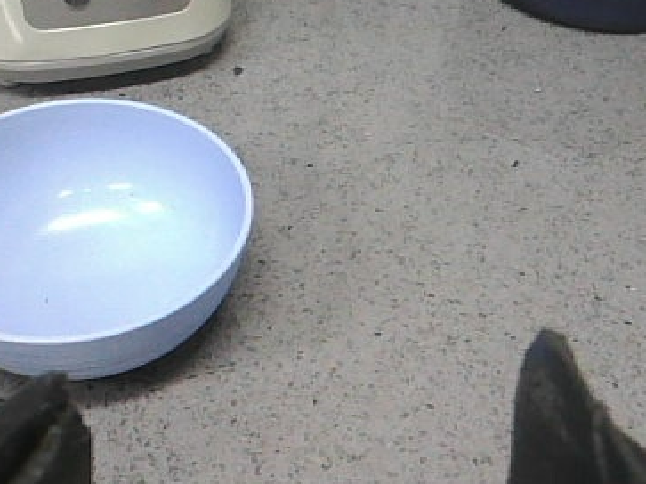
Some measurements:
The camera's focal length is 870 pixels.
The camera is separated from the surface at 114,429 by 32.8 cm.
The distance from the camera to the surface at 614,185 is 43.8 cm.
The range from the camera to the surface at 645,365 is 35.8 cm.
